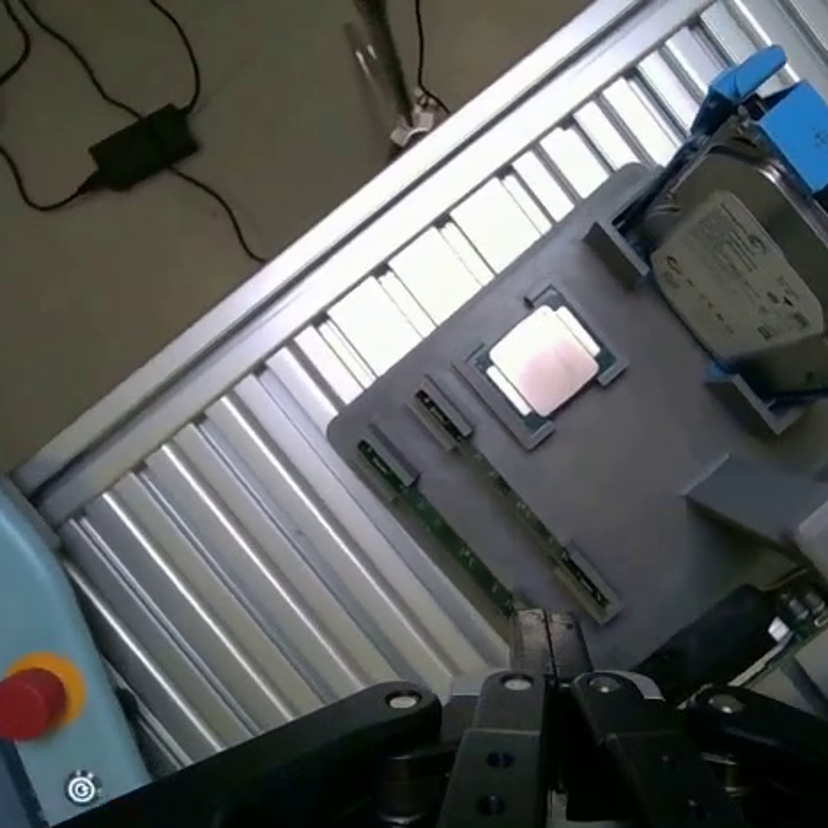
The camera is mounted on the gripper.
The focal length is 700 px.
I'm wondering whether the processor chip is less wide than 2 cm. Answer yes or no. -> no
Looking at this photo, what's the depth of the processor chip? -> 33.0 cm
